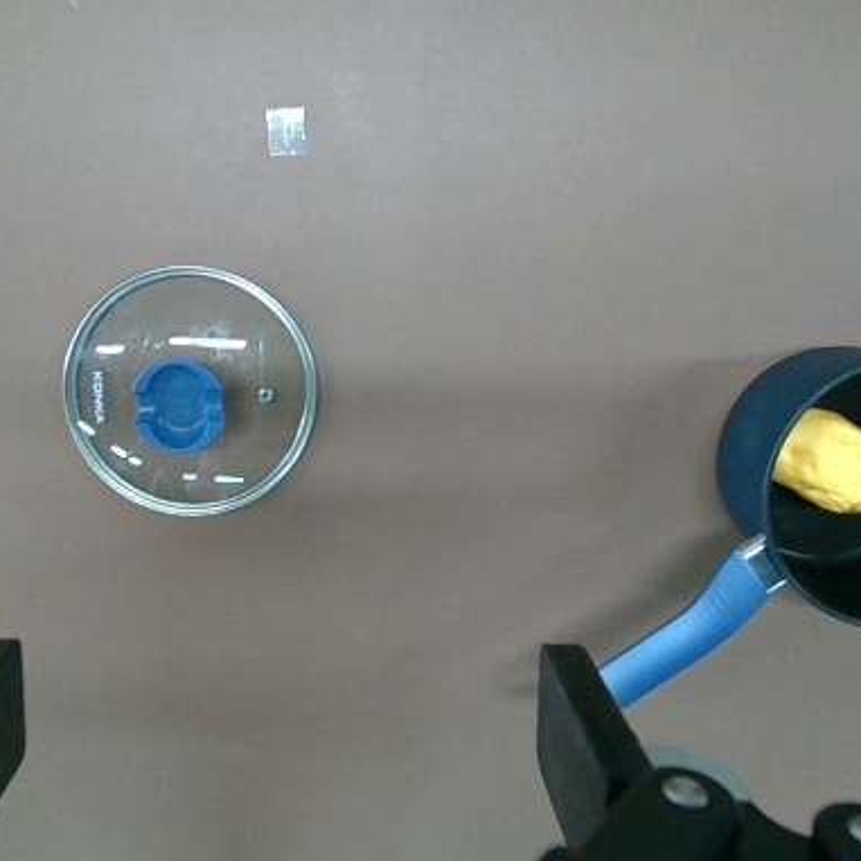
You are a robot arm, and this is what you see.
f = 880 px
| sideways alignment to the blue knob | 0.089 m to the left. |
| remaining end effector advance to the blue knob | 0.379 m. |
